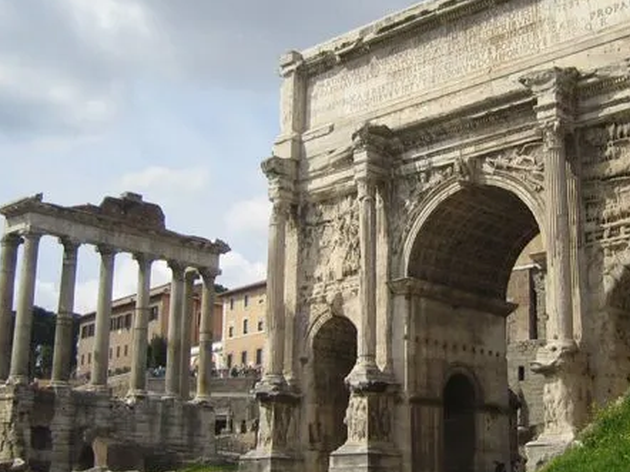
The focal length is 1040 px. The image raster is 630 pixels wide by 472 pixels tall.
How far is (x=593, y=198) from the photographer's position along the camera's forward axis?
21938mm

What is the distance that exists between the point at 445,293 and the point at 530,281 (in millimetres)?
29823

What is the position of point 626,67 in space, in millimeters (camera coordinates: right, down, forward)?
(6531, -3532, 21445)

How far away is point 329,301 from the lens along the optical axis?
26.8 m

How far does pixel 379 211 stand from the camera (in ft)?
84.5

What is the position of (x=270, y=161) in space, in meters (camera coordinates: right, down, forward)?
(-1.21, -2.00, 28.19)

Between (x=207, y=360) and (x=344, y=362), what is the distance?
2284 centimetres

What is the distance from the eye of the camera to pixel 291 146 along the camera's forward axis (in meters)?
28.7

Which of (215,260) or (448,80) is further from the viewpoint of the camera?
(215,260)

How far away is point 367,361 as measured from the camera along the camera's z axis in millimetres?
24522

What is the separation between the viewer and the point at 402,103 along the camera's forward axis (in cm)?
2631

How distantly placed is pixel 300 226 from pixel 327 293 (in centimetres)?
215

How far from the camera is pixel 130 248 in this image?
4852 centimetres

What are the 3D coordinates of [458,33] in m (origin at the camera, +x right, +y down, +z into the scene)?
(3.55, -5.02, 25.60)

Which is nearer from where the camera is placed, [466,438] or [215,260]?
[466,438]

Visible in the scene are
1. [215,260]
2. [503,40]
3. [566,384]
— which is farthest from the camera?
[215,260]

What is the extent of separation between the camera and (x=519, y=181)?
2312cm

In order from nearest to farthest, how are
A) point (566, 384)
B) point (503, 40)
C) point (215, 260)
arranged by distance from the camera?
1. point (566, 384)
2. point (503, 40)
3. point (215, 260)

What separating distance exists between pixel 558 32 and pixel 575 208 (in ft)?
14.4

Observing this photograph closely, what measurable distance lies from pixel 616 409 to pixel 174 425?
107 ft

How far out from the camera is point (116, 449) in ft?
134

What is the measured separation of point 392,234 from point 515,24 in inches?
231

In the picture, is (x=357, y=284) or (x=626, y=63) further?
(x=357, y=284)
